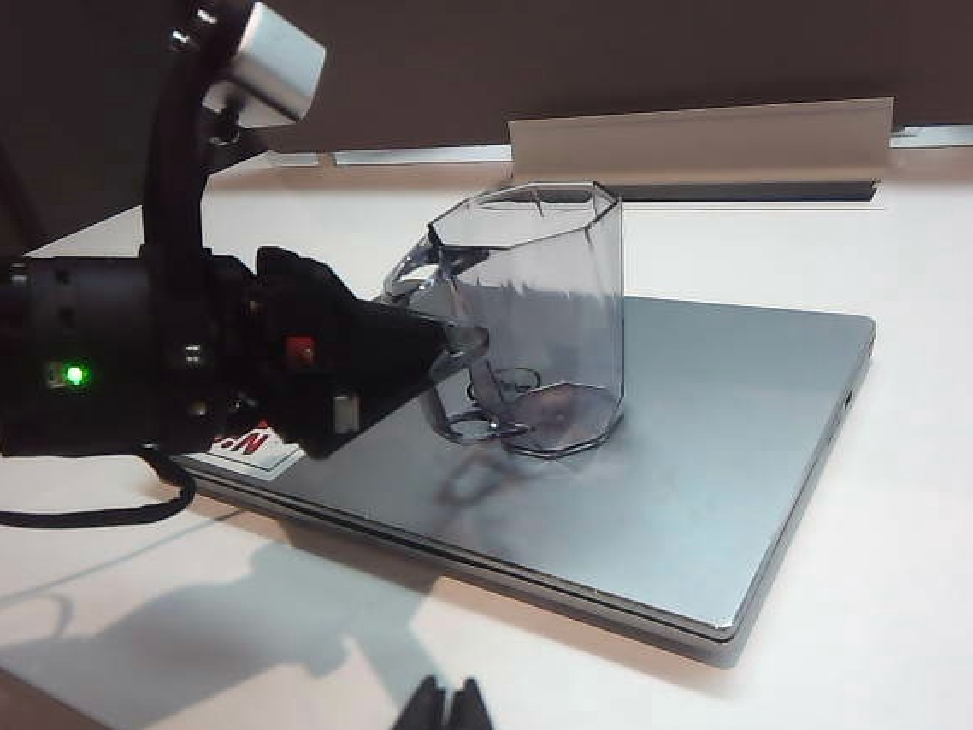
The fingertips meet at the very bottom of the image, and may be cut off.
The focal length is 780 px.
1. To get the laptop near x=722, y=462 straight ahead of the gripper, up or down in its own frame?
down
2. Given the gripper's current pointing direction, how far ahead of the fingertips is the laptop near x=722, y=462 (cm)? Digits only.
21
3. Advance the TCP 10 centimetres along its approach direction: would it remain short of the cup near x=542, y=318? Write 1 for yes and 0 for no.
1
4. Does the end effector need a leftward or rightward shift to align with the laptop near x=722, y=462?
right
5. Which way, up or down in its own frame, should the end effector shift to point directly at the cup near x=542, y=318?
down
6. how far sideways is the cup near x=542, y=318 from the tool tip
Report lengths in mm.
12 to the right
